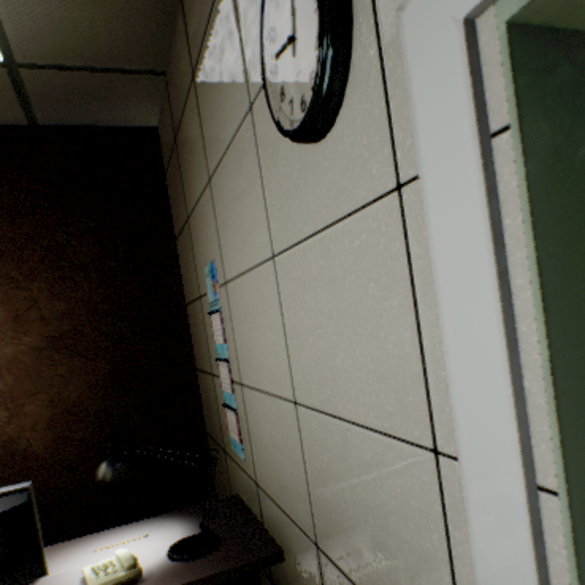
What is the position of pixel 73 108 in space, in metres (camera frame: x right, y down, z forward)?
(-1.39, -1.17, 3.55)

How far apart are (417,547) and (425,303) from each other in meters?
0.53

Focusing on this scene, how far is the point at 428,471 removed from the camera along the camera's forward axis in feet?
3.04

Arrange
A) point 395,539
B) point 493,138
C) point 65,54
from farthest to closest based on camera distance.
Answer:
point 65,54 → point 395,539 → point 493,138

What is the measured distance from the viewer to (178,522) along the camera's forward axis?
2.35 m

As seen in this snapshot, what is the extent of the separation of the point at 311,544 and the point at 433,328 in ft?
3.87

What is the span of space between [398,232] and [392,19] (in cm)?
35

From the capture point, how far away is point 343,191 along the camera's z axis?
1144 millimetres

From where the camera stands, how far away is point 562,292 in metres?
0.64

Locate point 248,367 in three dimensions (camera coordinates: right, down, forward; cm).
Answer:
(-19, 34, 225)

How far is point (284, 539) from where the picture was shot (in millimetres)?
2043

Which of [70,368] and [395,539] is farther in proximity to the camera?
[70,368]

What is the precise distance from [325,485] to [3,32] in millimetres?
2640

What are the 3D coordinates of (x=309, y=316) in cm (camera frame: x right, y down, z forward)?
(6, 7, 144)

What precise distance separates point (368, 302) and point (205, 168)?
5.52 ft

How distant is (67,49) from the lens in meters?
2.88

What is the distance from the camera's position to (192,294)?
11.6 feet

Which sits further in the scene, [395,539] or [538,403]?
[395,539]

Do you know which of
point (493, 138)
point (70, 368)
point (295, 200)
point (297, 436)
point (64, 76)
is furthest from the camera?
point (70, 368)

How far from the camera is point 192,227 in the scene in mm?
3142

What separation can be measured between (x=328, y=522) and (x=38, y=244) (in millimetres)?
2987

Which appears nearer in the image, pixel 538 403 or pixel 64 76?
pixel 538 403

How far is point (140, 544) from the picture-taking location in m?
2.17
